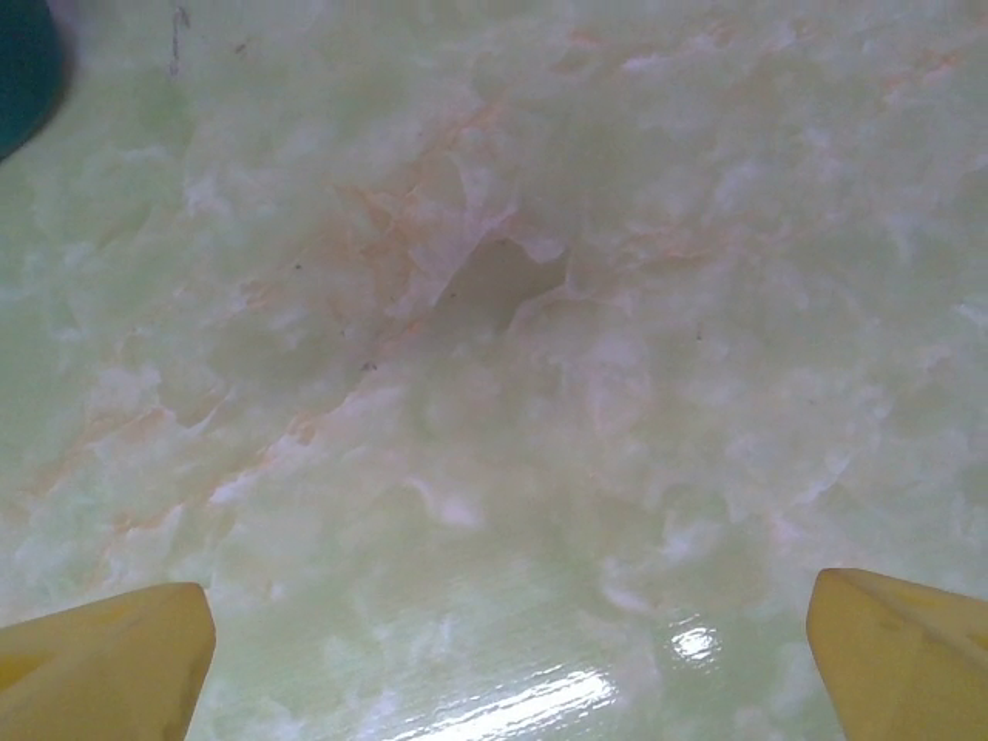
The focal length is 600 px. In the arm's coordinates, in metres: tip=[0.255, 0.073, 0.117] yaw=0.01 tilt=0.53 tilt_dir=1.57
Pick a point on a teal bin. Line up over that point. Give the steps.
Teal bin: pixel (33, 62)
Going straight down, the gripper lands at: (507, 512)
Gap right in the picture ≈ -0.146 m
Gap up in the picture ≈ 0.147 m
Picture right, in the arm's axes = (cos(yaw), sin(yaw)) = (cos(0.01), sin(0.01)) = (1.000, 0.010)
Picture up, in the arm's axes = (-sin(yaw), cos(yaw)) = (-0.010, 1.000)
Move = gap right × picture right + gap up × picture up = -0.146 × (1.000, 0.010) + 0.147 × (-0.010, 1.000) = (-0.147, 0.146) m
New position = tip + move = (0.255, 0.073) + (-0.147, 0.146) = (0.108, 0.219) m
Distance to move = √((-0.147)² + 0.146²) = 0.207 m
Lined up before the move (within 0.02 m)? 0.207 ≥ 0.02, so no
